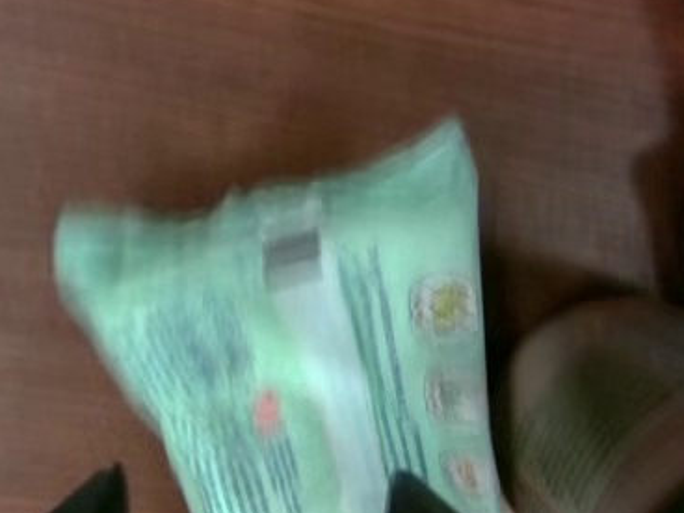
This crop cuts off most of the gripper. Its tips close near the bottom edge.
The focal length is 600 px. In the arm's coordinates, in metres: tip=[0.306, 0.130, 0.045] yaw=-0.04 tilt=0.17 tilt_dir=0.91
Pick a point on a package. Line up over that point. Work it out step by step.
Package: pixel (281, 313)
Going straight down, the gripper lands at: (241, 403)
Offset right in the picture: about 0.008 m
Offset up in the picture: about 0.020 m
Picture right, in the arm's axes = (cos(yaw), sin(yaw)) = (cos(-0.04), sin(-0.04)) = (0.999, -0.040)
Picture up, in the arm's axes = (-sin(yaw), cos(yaw)) = (0.040, 0.999)
Move = offset right * picture right + offset up * picture up = 0.008 * (0.999, -0.040) + 0.020 * (0.040, 0.999) = (0.009, 0.020) m
Target = tip + move = (0.306, 0.130) + (0.009, 0.020) = (0.315, 0.150) m
Distance to move = sqrt(0.009^2 + 0.020^2) = 0.022 m
Lined up already (within 0.02 m)? 0.022 >= 0.02, so no
